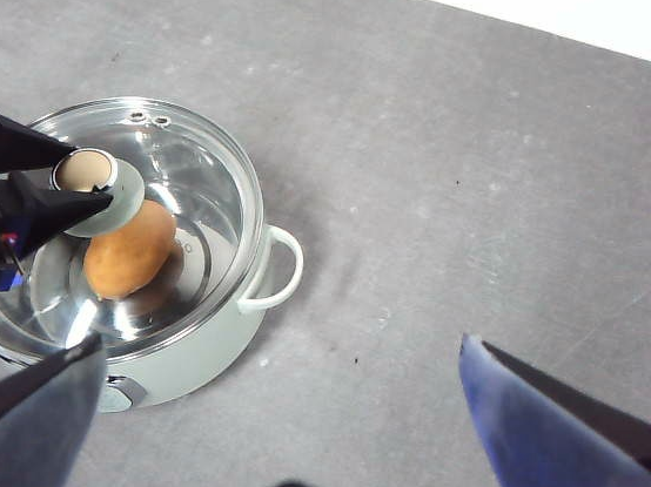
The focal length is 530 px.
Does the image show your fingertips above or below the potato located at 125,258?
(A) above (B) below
B
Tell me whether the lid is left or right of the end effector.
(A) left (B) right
A
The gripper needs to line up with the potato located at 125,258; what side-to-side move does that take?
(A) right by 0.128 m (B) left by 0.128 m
B
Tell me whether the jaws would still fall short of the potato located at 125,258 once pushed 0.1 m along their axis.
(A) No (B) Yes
B
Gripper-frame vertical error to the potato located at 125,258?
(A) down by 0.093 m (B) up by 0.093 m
A
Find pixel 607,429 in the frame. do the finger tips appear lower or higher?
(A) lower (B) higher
B
